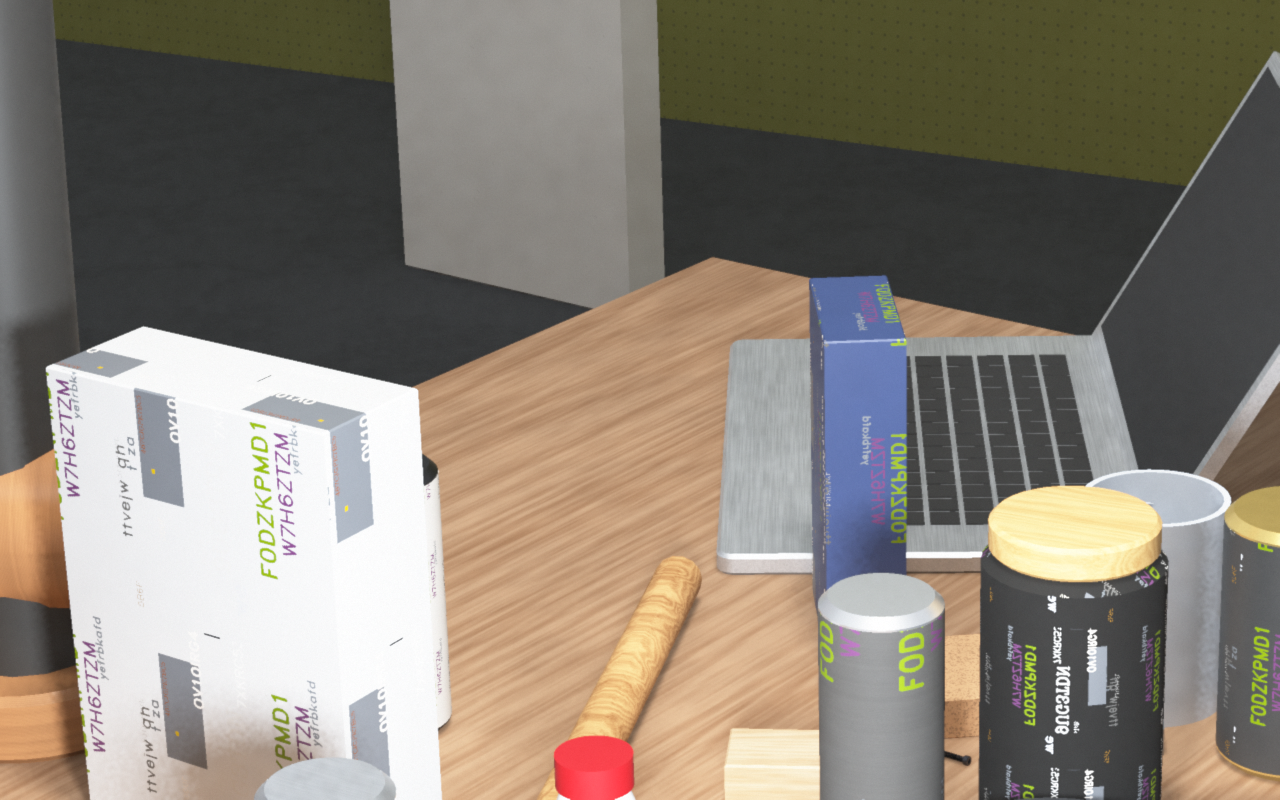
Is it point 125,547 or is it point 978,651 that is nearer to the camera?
point 125,547

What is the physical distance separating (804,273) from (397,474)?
9.465 ft

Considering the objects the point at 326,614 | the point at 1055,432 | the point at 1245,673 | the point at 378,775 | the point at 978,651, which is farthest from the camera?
the point at 1055,432

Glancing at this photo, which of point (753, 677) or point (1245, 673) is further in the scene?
point (753, 677)

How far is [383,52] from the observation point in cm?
515.7

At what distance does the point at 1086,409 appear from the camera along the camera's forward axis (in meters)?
1.85

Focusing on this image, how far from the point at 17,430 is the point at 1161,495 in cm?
54.3

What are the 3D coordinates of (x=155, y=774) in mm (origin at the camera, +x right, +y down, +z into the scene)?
(-216, 167, 1406)

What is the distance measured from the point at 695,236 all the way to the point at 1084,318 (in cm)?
61.9

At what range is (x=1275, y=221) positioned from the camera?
172.7cm

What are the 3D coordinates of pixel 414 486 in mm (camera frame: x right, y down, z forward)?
(-95, 37, 1336)

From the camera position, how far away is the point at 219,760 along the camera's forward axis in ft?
4.52

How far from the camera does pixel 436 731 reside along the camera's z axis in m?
1.38

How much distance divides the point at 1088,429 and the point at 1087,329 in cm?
214.9

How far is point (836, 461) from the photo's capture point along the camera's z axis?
1.52 meters

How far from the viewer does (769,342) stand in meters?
1.98

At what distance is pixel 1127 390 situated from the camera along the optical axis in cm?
183.4
